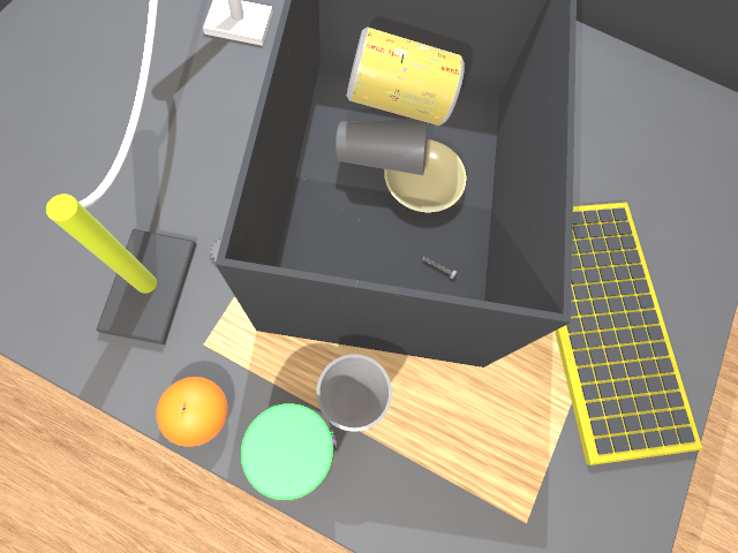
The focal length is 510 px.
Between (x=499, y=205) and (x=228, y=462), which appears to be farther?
(x=499, y=205)

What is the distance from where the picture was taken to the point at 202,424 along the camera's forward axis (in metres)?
0.48

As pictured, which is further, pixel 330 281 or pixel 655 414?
pixel 655 414

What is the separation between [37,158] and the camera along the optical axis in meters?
0.62

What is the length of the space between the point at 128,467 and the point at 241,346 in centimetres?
93.7

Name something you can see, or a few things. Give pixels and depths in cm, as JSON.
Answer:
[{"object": "keyboard", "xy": [620, 347], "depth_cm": 58.3}, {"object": "can", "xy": [405, 77], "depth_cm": 51.0}, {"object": "cup", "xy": [384, 144], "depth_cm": 57.3}]

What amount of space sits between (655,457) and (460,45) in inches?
20.81

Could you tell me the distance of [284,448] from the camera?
40.8 cm

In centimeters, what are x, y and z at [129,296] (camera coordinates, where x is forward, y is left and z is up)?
(55.9, 26.3, -2.2)

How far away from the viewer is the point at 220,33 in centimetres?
68.9

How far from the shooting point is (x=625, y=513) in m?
0.54

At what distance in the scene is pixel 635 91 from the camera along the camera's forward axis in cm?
72.2

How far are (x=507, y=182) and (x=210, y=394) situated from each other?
0.39m

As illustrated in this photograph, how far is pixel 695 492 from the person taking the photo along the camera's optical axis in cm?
136.0

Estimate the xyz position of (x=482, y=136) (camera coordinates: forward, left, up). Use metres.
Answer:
(0.673, -0.150, 0.185)

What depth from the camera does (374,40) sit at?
505mm

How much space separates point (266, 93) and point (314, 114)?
26.0 cm

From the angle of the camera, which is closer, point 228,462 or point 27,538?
point 228,462
